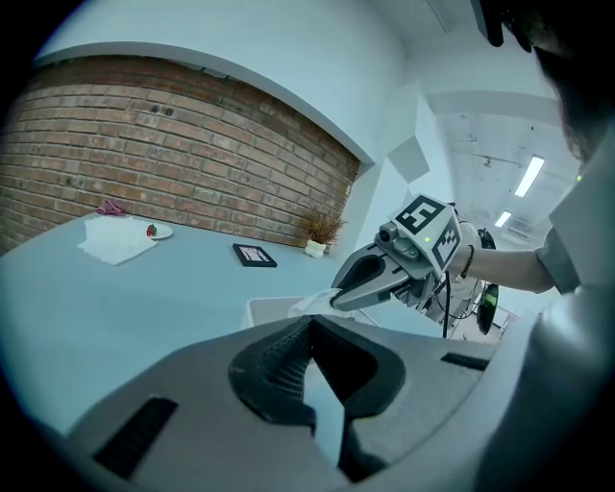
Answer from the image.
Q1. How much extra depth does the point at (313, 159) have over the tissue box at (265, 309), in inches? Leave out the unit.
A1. 21

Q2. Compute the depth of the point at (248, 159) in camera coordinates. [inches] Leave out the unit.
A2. 22

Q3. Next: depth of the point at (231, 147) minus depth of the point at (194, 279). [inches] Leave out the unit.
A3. 10

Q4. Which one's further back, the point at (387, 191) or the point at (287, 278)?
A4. point at (387, 191)

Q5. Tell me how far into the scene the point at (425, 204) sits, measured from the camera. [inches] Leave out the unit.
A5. 6

